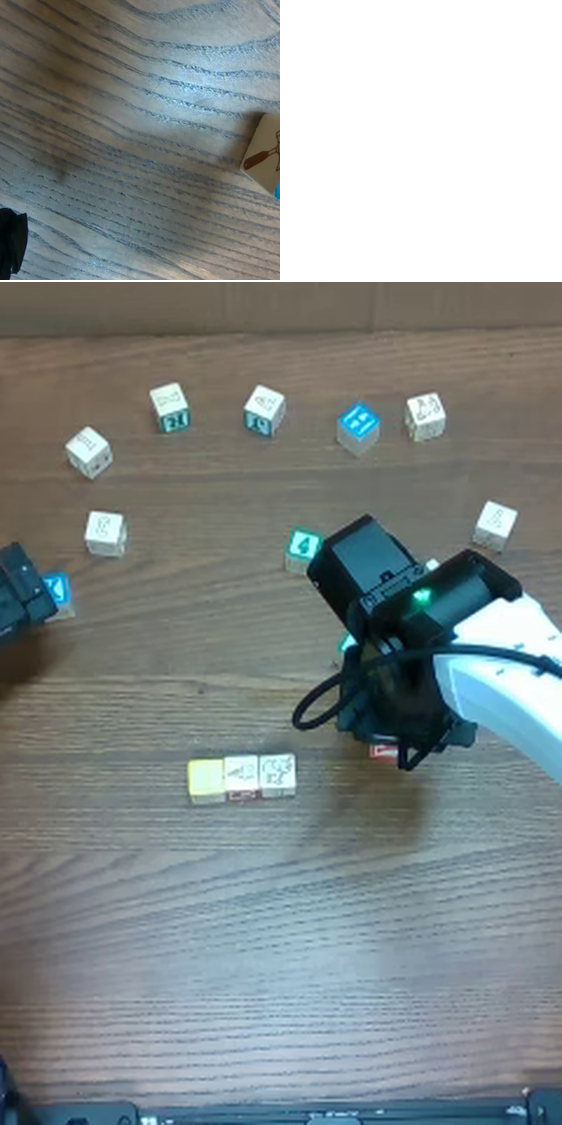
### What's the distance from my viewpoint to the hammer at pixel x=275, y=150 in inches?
The hammer at pixel x=275, y=150 sits about 4.5 inches away.

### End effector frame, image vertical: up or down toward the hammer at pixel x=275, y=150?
Up in the wrist-cam view.

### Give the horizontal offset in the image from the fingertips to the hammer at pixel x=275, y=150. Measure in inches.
It comes to 2.1 inches right.

